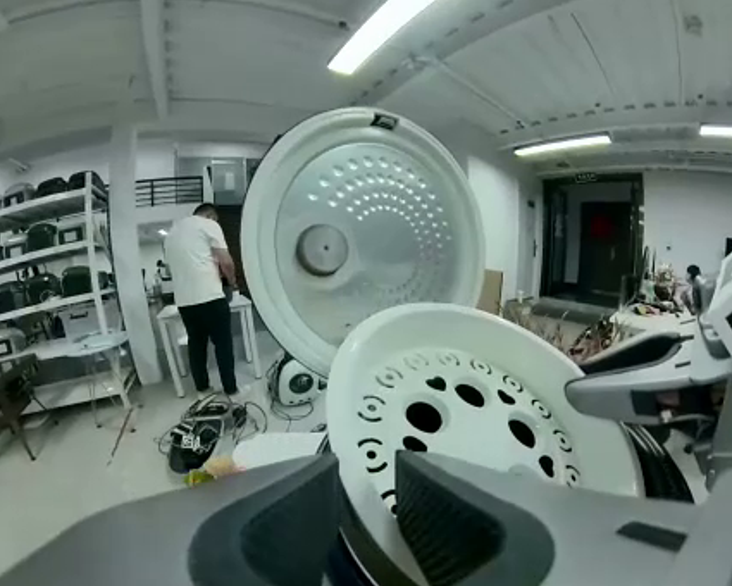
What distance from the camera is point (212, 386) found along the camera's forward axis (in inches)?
80.68

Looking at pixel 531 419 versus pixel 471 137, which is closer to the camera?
pixel 531 419

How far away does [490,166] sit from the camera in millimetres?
3321

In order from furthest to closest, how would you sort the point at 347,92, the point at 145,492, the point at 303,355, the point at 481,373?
the point at 347,92, the point at 145,492, the point at 303,355, the point at 481,373

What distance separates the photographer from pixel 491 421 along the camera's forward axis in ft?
0.466

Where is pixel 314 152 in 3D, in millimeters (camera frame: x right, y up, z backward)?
(-43, 119, -208)

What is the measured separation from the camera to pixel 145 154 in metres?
4.729

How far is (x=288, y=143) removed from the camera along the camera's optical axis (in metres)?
0.188

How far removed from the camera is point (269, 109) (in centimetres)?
256.0

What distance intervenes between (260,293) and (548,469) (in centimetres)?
24.8

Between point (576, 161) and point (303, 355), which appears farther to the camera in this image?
point (576, 161)

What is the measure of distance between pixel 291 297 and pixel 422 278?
0.139 meters

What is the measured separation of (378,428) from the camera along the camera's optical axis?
4.96 inches

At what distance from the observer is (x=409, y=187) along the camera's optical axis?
0.260 metres

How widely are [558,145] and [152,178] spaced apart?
7817 mm

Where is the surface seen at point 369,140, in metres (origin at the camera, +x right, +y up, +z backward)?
(0.003, 0.145, -0.233)

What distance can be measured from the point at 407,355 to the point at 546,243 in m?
5.643

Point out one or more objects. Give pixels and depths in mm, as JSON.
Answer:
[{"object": "person", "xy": [205, 312], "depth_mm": 1707}]
